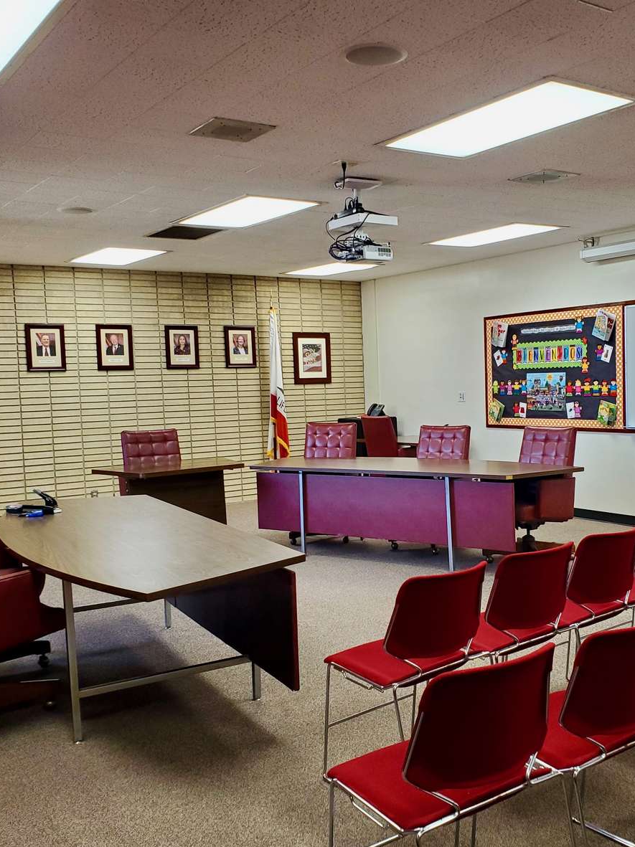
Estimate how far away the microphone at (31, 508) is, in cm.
502.7
